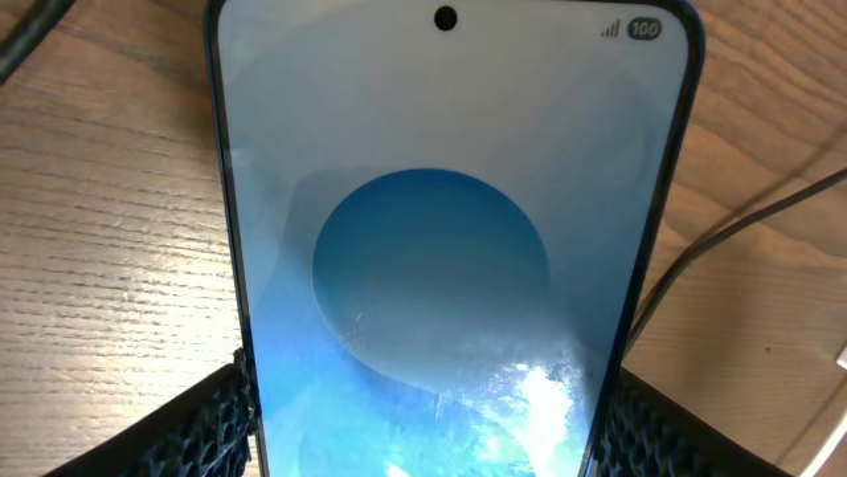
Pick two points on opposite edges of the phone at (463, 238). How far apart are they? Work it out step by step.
Actual size ≈ 7.6 cm
Edges: (230, 238), (654, 238)
Size in the image = 654 - 230 = 424 px
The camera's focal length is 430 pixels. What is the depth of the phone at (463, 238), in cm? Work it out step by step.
Depth = focal length · actual size / size in the image = 430 · 7.6 / 424 = 7.7 cm
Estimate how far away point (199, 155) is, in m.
0.122
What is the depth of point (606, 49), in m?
0.062
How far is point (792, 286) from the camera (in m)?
0.252
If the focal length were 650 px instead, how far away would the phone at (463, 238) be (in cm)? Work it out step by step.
Depth = focal length · actual size / size in the image = 650 · 7.6 / 424 = 11.7 cm
